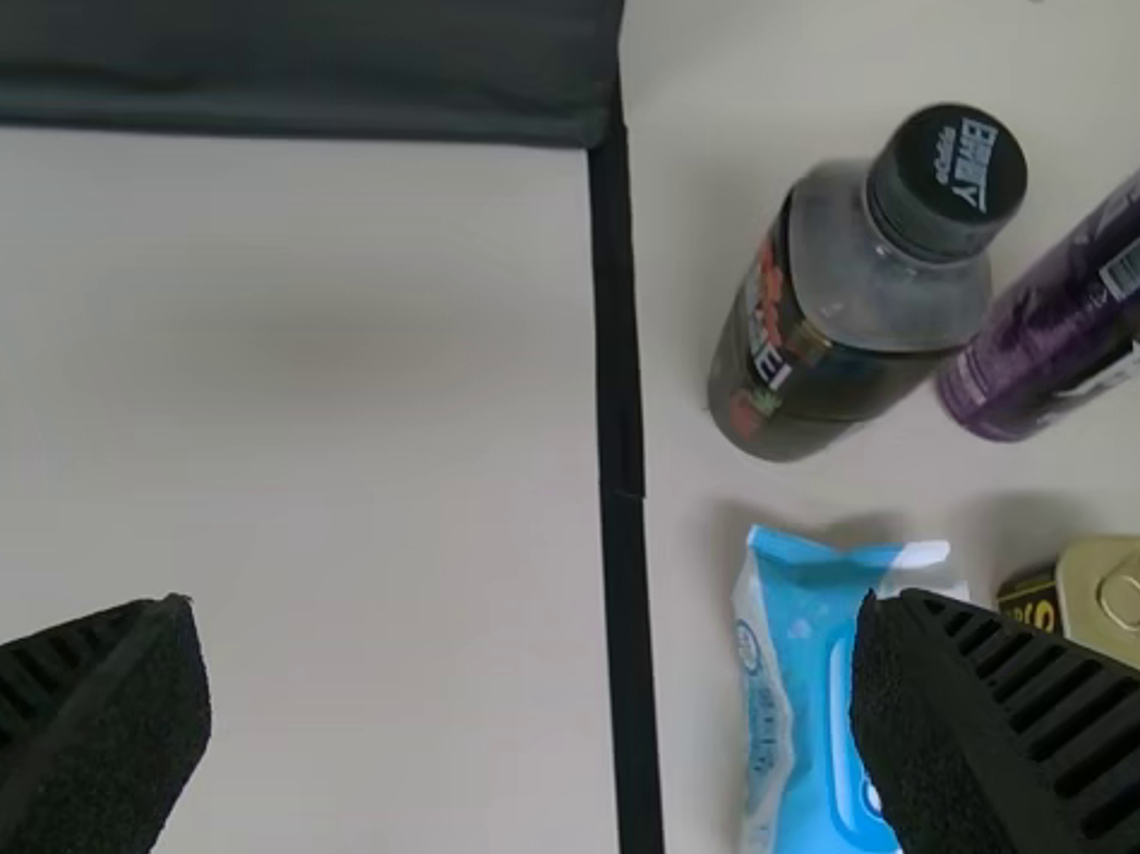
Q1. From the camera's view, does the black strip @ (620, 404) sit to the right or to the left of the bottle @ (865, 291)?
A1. left

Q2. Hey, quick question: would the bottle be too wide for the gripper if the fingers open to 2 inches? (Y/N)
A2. Y

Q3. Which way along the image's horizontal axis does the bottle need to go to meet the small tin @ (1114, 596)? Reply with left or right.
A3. right

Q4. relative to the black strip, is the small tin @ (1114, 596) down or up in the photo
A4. down

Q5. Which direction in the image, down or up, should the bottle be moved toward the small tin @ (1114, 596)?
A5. down

